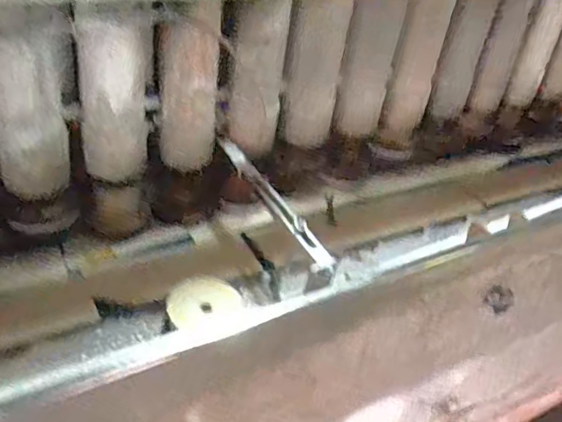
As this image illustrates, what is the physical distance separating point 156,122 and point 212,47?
0.564 feet

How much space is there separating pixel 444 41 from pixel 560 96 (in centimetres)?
51.7

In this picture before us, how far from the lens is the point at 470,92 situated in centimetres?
134.6

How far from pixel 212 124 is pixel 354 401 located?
20.70 inches

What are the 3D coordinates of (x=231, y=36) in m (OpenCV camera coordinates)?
(-0.083, -0.292, 0.944)

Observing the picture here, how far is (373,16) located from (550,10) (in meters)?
0.507

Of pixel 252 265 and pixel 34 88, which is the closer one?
pixel 34 88

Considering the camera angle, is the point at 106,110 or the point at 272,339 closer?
the point at 272,339

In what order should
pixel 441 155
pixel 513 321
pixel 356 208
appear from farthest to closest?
pixel 441 155, pixel 356 208, pixel 513 321

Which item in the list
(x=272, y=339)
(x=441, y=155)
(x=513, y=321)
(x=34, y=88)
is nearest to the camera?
(x=272, y=339)

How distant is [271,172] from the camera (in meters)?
1.187

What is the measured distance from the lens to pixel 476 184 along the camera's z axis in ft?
4.213

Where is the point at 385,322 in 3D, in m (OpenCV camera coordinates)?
(0.146, 0.156, 0.792)

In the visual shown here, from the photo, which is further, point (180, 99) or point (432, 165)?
point (432, 165)

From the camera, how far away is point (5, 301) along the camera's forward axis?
92.6cm

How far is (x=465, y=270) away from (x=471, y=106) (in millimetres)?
670

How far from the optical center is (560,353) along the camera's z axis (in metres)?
1.225

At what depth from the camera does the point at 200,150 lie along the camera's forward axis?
1.036 metres

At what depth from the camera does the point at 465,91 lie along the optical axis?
1.331 metres

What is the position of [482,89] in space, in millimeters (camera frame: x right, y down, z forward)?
(486, -293, 1363)

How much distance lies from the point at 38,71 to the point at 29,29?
0.062 meters

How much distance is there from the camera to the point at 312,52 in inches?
42.17

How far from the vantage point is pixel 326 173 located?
48.49 inches
